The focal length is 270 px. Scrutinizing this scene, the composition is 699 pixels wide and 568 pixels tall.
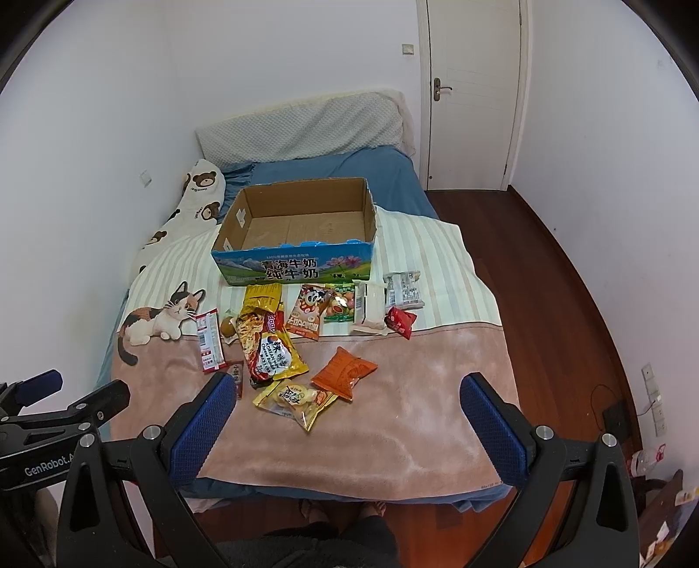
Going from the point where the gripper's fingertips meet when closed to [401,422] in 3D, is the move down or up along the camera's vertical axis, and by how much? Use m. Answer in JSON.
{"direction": "down", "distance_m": 0.178}

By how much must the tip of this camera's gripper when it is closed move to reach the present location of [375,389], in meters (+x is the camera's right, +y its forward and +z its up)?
(0.045, 0.337, -0.129)

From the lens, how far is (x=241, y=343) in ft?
1.70

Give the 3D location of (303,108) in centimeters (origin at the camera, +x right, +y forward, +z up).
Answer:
(-32.2, 152.4, 132.7)

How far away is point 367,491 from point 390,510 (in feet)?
3.15

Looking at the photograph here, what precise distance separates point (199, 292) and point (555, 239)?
7.800ft

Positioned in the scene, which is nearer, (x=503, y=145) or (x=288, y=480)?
(x=288, y=480)

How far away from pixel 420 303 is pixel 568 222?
6.182ft

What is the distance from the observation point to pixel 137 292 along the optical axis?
641mm

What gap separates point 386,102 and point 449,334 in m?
1.76

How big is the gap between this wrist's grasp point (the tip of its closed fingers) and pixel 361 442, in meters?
0.34

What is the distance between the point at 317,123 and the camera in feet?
5.32

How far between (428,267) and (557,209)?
1.88 metres

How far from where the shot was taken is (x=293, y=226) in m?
0.68

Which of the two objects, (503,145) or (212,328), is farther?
(503,145)

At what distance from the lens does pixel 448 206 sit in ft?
6.76

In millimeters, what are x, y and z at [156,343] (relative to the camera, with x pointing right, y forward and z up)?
(-496, 553, -116)

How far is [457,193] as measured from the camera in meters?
2.19

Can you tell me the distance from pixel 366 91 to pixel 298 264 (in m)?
1.66

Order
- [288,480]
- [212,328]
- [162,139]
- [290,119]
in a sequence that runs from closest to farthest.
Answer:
1. [288,480]
2. [212,328]
3. [162,139]
4. [290,119]

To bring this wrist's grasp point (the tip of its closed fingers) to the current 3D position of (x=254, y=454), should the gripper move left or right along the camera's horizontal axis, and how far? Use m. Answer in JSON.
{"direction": "left", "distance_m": 0.175}

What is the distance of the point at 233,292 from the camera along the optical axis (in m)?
0.58

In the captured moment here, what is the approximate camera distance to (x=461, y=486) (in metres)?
0.33

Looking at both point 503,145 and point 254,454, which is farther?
point 503,145

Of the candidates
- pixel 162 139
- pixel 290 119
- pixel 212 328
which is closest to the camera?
pixel 212 328

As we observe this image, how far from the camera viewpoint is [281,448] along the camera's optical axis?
16.18 inches

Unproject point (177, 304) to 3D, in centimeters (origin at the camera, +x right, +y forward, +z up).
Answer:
(-42.5, 56.7, -1.6)
